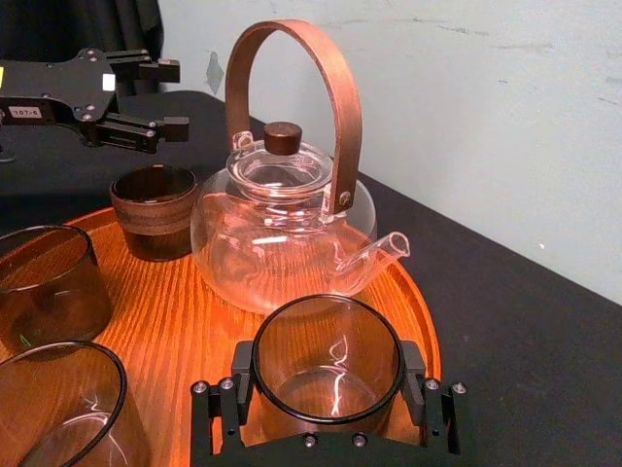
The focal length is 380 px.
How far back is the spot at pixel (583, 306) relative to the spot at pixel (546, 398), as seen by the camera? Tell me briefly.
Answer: Looks like 0.071 m.
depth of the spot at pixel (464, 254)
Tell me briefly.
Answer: 0.363 m.
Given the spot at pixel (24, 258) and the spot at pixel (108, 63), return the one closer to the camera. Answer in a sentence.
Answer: The spot at pixel (24, 258) is nearer the lens.
